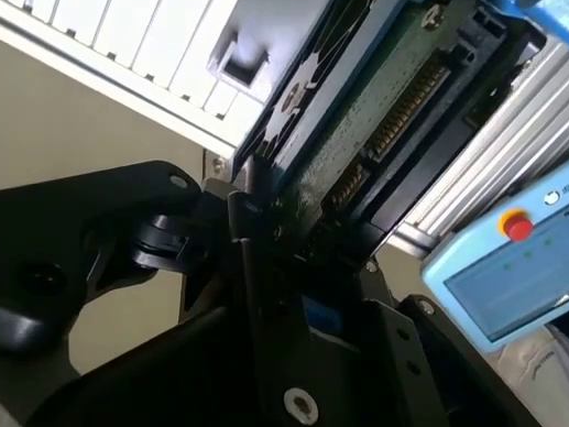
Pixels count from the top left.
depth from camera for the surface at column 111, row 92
45.2 cm

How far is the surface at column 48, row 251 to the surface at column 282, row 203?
7.3 cm

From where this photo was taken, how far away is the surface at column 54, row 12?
40.9 cm

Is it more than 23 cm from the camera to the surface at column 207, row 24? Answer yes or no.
Yes

